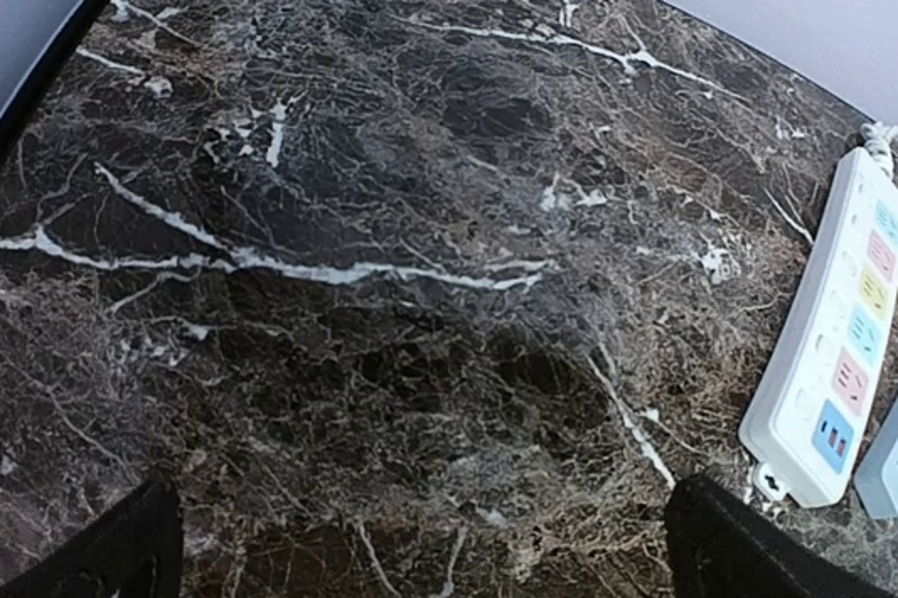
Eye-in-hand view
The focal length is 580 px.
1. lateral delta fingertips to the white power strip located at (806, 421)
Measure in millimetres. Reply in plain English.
For the white power strip located at (806, 421): 208 millimetres to the right.
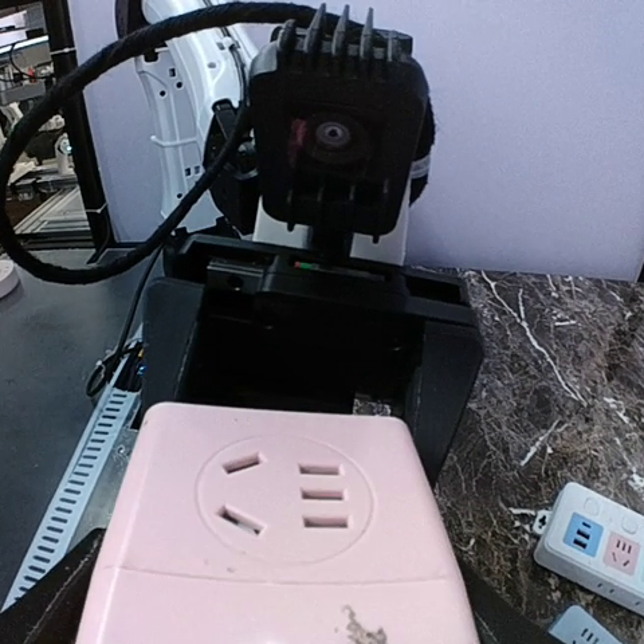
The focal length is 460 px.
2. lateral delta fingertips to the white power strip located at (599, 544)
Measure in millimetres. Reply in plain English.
For the white power strip located at (599, 544): 277 millimetres to the right.
